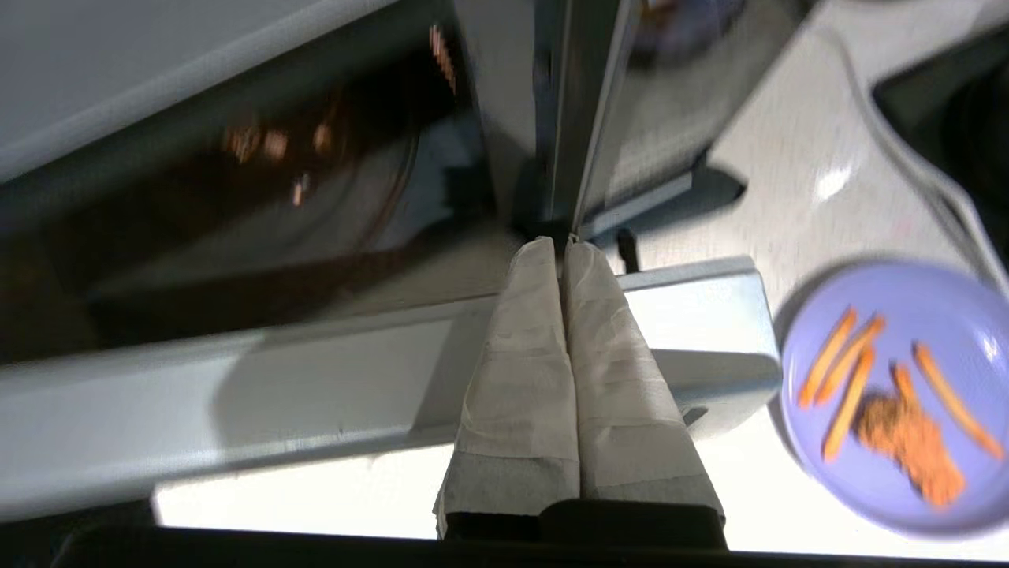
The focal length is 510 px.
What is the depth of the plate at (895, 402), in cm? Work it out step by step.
Real span ≈ 17.9 cm
Endpoints: (895, 263), (895, 527)
Span in pixels = 527 - 263 = 264 px
Depth = focal length * real span / span in pixels = 510 * 17.9 / 264 = 34.6 cm
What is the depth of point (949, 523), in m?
0.332
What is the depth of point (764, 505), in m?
0.357
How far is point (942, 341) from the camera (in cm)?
34.7
